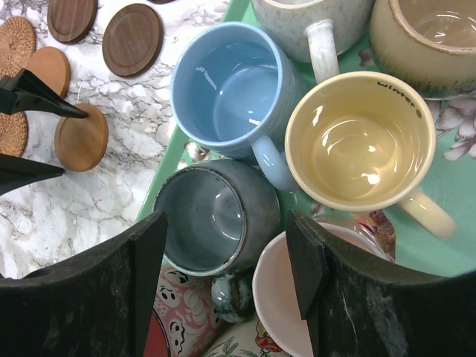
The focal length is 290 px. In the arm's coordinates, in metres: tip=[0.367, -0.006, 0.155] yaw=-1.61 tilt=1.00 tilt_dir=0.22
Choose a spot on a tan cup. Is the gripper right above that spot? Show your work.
Tan cup: at (361, 141)
Going straight down, the gripper lands at: (263, 211)
Offset right in the picture ≈ 0.069 m
Offset up in the picture ≈ 0.057 m
Picture right, in the arm's axes = (cos(yaw), sin(yaw)) = (cos(-1.61), sin(-1.61)) = (-0.039, -0.999)
Picture up, in the arm's axes = (-sin(yaw), cos(yaw)) = (0.999, -0.039)
Move = offset right × picture right + offset up × picture up = 0.069 × (-0.039, -0.999) + 0.057 × (0.999, -0.039) = (0.054, -0.071) m
Target = tip + move = (0.367, -0.006) + (0.054, -0.071) = (0.421, -0.077) m
Distance to move = √(0.054² + (-0.071)²) = 0.089 m
Lined up (within 0.02 m)? 0.089 ≥ 0.02, so no
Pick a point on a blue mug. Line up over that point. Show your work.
Blue mug: at (239, 88)
Going straight down, the gripper lands at: (263, 211)
Offset right in the picture ≈ -0.042 m
Offset up in the picture ≈ 0.117 m
Picture right, in the arm's axes = (cos(yaw), sin(yaw)) = (cos(-1.61), sin(-1.61)) = (-0.039, -0.999)
Picture up, in the arm's axes = (-sin(yaw), cos(yaw)) = (0.999, -0.039)
Move = offset right × picture right + offset up × picture up = -0.042 × (-0.039, -0.999) + 0.117 × (0.999, -0.039) = (0.119, 0.037) m
Target = tip + move = (0.367, -0.006) + (0.119, 0.037) = (0.486, 0.031) m
Distance to move = √(0.119² + 0.037²) = 0.125 m
Lined up before the move (within 0.02 m)? 0.125 ≥ 0.02, so no
